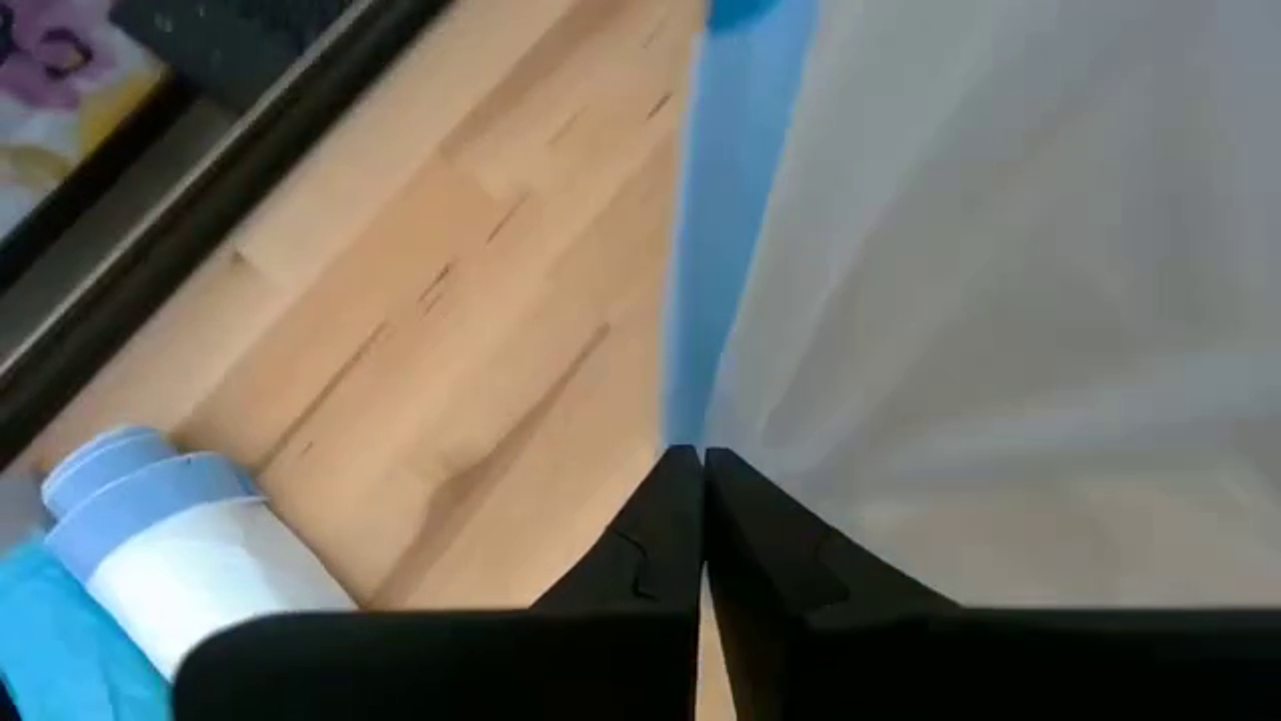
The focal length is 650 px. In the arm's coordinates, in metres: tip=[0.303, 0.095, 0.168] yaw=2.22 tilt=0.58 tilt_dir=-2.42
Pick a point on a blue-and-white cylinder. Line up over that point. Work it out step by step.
Blue-and-white cylinder: pixel (181, 551)
Spot straight below the gripper: (691, 505)
Offset right in the picture ≈ -0.198 m
Offset up in the picture ≈ -0.018 m
Picture right, in the arm's axes = (cos(yaw), sin(yaw)) = (cos(2.22), sin(2.22)) = (-0.605, 0.797)
Picture up, in the arm's axes = (-sin(yaw), cos(yaw)) = (-0.797, -0.605)
Move = offset right × picture right + offset up × picture up = -0.198 × (-0.605, 0.797) + (-0.018) × (-0.797, -0.605) = (0.134, -0.147) m
New position = tip + move = (0.303, 0.095) + (0.134, -0.147) = (0.437, -0.052) m
Distance to move = √(0.134² + (-0.147)²) = 0.199 m
Lined up to begin with (within 0.02 m)? 0.199 ≥ 0.02, so no
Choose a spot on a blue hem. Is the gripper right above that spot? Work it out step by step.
Blue hem: pixel (723, 221)
Spot straight below the gripper: (691, 505)
Offset right in the picture ≈ 0.017 m
Offset up in the picture ≈ 0.124 m
Picture right, in the arm's axes = (cos(yaw), sin(yaw)) = (cos(2.22), sin(2.22)) = (-0.605, 0.797)
Picture up, in the arm's axes = (-sin(yaw), cos(yaw)) = (-0.797, -0.605)
Move = offset right × picture right + offset up × picture up = 0.017 × (-0.605, 0.797) + 0.124 × (-0.797, -0.605) = (-0.109, -0.061) m
New position = tip + move = (0.303, 0.095) + (-0.109, -0.061) = (0.194, 0.034) m
Distance to move = √((-0.109)² + (-0.061)²) = 0.125 m
Lined up (within 0.02 m)? 0.125 ≥ 0.02, so no
